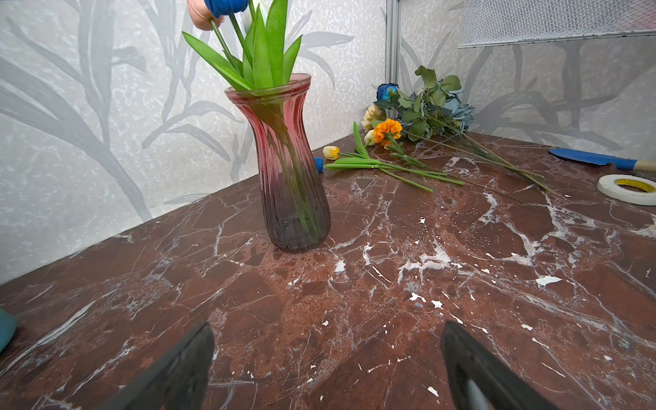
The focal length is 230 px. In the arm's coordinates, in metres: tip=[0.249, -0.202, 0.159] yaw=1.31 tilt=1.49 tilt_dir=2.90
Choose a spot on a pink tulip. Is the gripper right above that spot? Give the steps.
Pink tulip: pixel (196, 14)
Spot straight below the gripper: below the image
Gap right in the image ~ -0.117 m
Gap up in the image ~ 0.250 m
Image right, in the arm's axes = (cos(yaw), sin(yaw)) = (cos(1.31), sin(1.31)) = (0.258, 0.966)
Image up, in the arm's axes = (-sin(yaw), cos(yaw)) = (-0.966, 0.258)
Move = gap right * image right + gap up * image up = -0.117 * (0.258, 0.966) + 0.250 * (-0.966, 0.258) = (-0.272, -0.049) m
Goal = tip + move = (0.249, -0.202) + (-0.272, -0.049) = (-0.023, -0.251) m
Length of the move = sqrt((-0.272)**2 + (-0.049)**2) = 0.276 m
Lined up (within 0.02 m)? 0.276 >= 0.02, so no
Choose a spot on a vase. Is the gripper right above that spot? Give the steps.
Vase: pixel (295, 202)
Spot straight below the gripper: below the image
Gap right in the image ~ -0.049 m
Gap up in the image ~ 0.215 m
Image right, in the arm's axes = (cos(yaw), sin(yaw)) = (cos(1.31), sin(1.31)) = (0.258, 0.966)
Image up, in the arm's axes = (-sin(yaw), cos(yaw)) = (-0.966, 0.258)
Move = gap right * image right + gap up * image up = -0.049 * (0.258, 0.966) + 0.215 * (-0.966, 0.258) = (-0.220, 0.008) m
Goal = tip + move = (0.249, -0.202) + (-0.220, 0.008) = (0.029, -0.194) m
Length of the move = sqrt((-0.220)**2 + 0.008**2) = 0.220 m
Lined up (within 0.02 m)? 0.220 >= 0.02, so no
